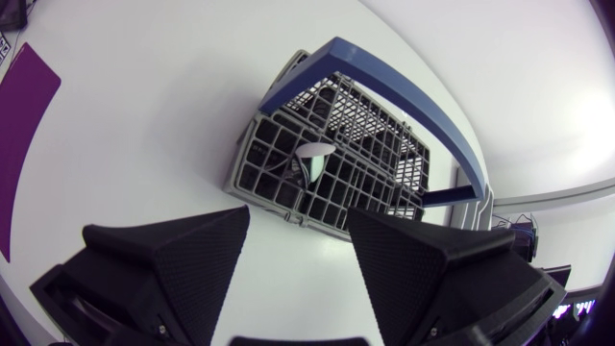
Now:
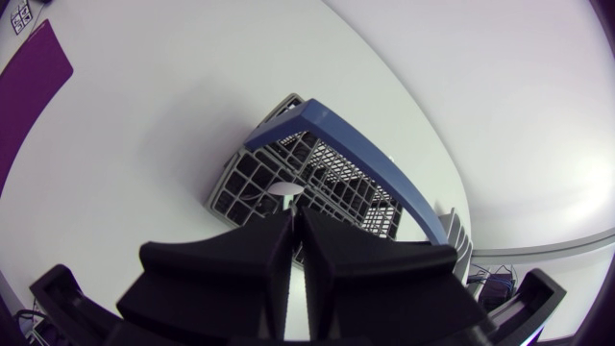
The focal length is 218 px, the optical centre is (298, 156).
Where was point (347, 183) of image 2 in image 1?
[374, 136]
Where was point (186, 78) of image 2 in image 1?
[180, 60]
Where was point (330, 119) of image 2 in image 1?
[361, 56]
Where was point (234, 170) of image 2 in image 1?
[254, 139]
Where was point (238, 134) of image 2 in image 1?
[247, 106]
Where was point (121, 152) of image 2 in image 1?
[124, 151]
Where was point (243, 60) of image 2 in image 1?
[237, 32]
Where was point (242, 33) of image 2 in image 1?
[230, 6]
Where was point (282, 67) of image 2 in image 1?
[279, 33]
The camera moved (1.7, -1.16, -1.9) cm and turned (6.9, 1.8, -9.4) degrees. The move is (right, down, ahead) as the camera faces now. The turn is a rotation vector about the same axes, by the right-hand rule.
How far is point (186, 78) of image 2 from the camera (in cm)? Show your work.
Same point in image 1: (180, 60)
Lens distortion: too large to triangulate
Estimated depth ~ 28.8 cm
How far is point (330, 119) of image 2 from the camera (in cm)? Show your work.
Same point in image 1: (361, 56)
Lens distortion: too large to triangulate
Estimated depth ~ 12.4 cm
